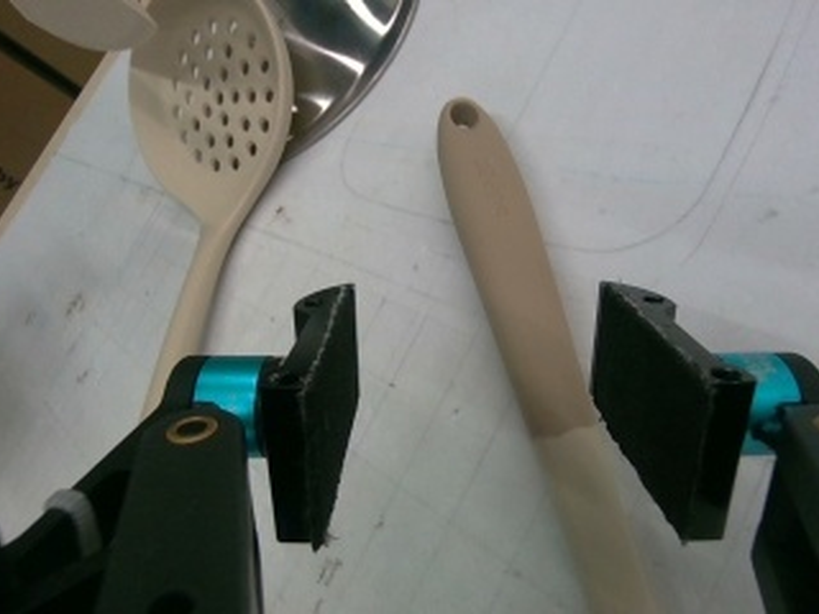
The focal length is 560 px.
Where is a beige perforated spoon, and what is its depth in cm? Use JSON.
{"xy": [211, 70], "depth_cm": 25.6}
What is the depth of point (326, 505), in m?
0.081
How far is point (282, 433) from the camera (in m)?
0.073
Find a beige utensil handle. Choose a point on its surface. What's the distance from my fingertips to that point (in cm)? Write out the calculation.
Where the fingertips would meet: at (464, 338), depth ≈ 11.2 cm
Beige utensil handle: at (482, 177), depth ≈ 16.6 cm
Forward = object depth - fingertip depth = 16.6 - 11.2 = 5.4 cm
Right of the fingertips ≈ 1.0 cm
Down from the fingertips ≈ -4.5 cm
Total distance = √(forward² + right² + down²) = √(5.4² + 1.0² + (-4.5)²) = 7.1 cm
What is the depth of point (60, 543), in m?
0.062
